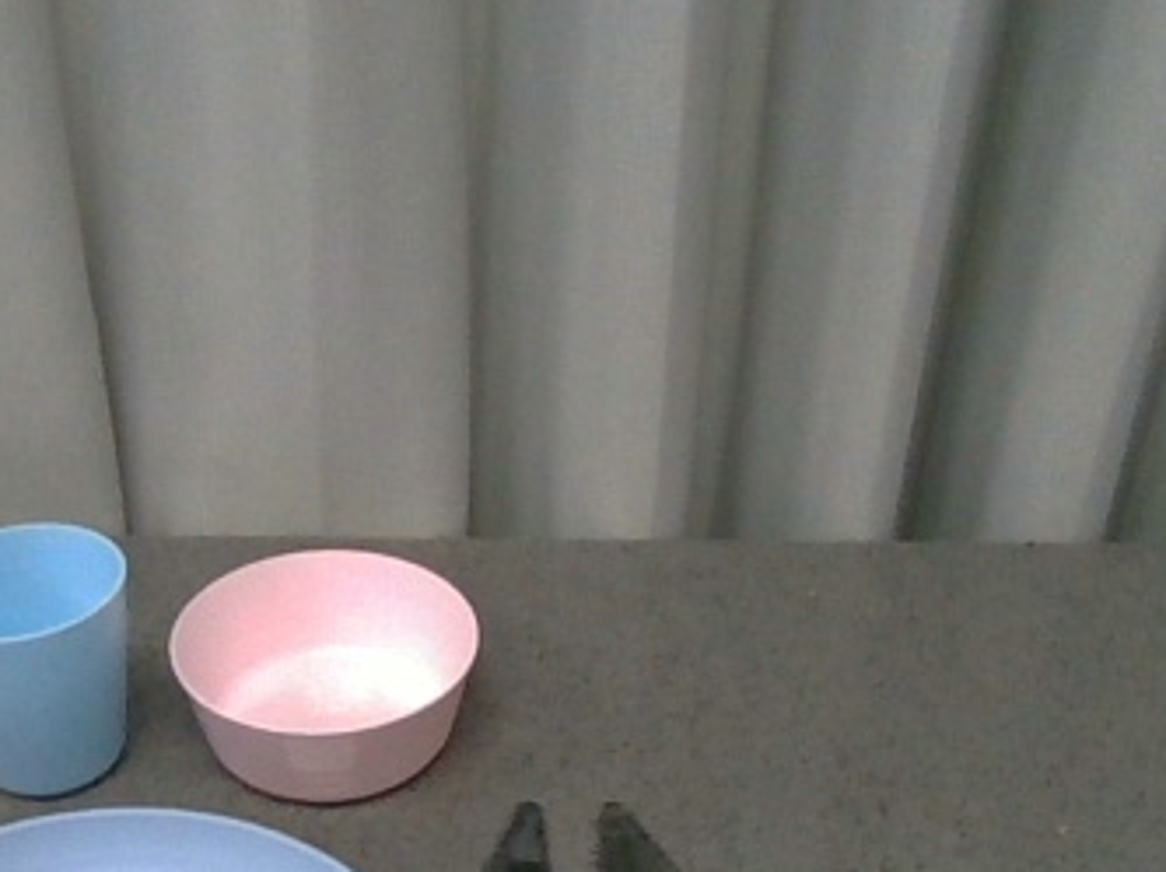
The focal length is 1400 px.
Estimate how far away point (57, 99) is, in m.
0.600
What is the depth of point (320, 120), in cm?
59.1
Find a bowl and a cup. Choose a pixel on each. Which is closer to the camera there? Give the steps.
Bowl: at (323, 663), depth ≈ 60.4 cm
Cup: at (57, 674), depth ≈ 50.3 cm
Comparison: 50.3 < 60.4
Closer to the camera: cup
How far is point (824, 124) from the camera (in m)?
0.618
